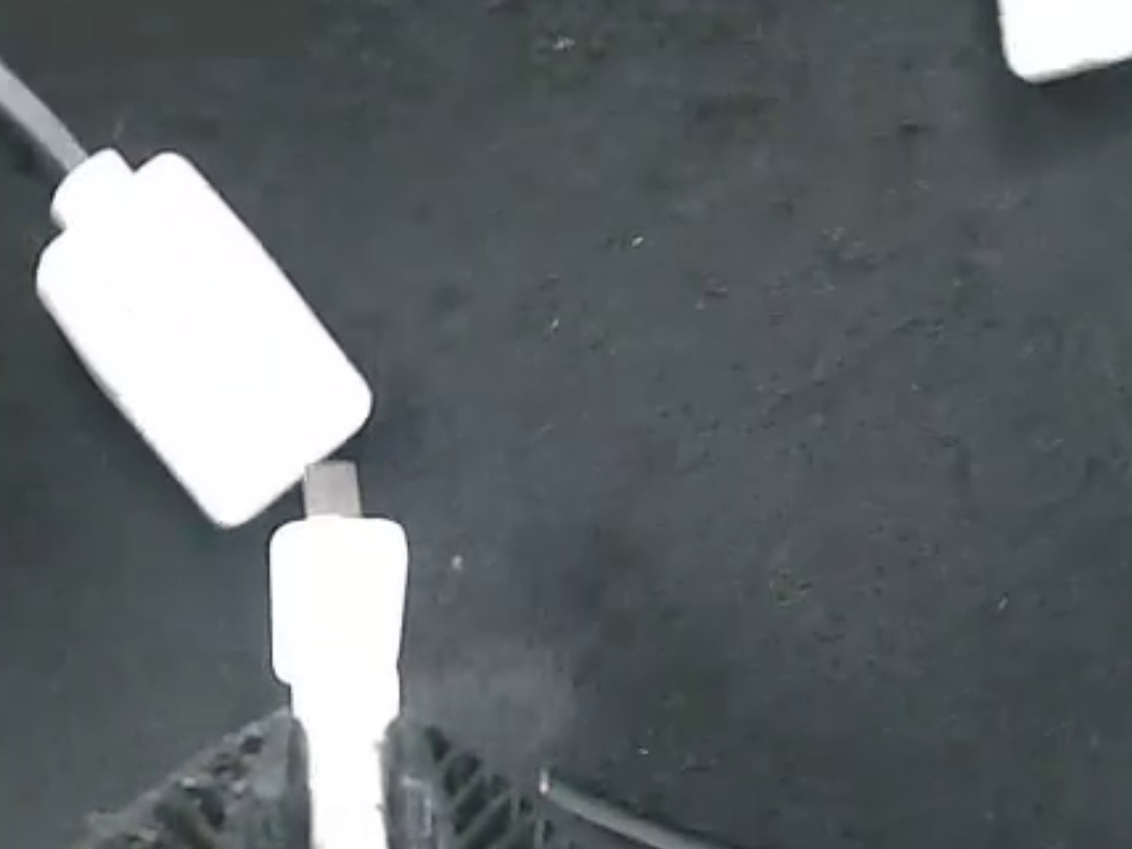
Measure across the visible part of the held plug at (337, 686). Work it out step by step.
Real size ~ 1.3 cm
Edges: (289, 686), (400, 686)
Size in pixels = 400 - 289 = 111 px
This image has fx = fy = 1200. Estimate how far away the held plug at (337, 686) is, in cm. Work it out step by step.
Depth = focal length * real size / size in pixels = 1200 * 1.3 / 111 = 14.1 cm
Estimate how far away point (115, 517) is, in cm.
20.3
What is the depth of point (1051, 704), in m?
0.223
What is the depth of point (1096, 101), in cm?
20.0
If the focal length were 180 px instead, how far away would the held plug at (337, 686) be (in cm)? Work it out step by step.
Depth = focal length * real size / size in pixels = 180 * 1.3 / 111 = 2.1 cm
